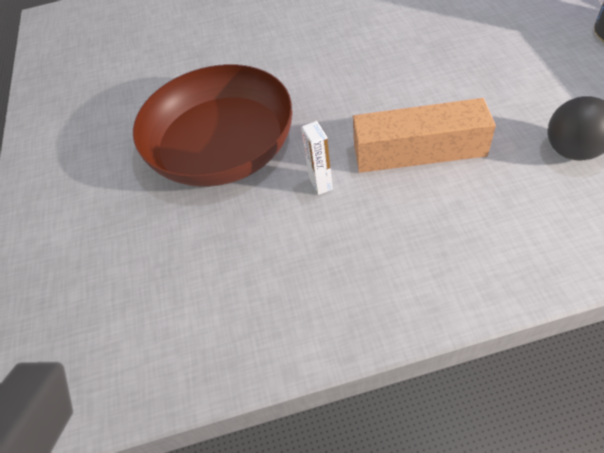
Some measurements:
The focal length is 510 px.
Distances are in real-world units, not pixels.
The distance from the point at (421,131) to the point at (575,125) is 9.6 centimetres.
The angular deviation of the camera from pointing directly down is 36 degrees.
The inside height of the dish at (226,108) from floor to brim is 2.4 centimetres.
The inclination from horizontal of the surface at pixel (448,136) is 88 degrees.
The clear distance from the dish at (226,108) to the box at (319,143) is 2.4 centimetres.
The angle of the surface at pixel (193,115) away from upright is 90 degrees.
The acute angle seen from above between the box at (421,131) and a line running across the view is 4 degrees.
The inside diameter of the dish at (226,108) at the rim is 12.1 centimetres.
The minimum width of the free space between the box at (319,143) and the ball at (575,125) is 15.1 centimetres.
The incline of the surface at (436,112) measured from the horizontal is 0 degrees.
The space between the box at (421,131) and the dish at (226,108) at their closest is 4.6 centimetres.
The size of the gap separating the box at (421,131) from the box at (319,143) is 2.3 centimetres.
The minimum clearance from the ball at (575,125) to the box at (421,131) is 3.7 centimetres.
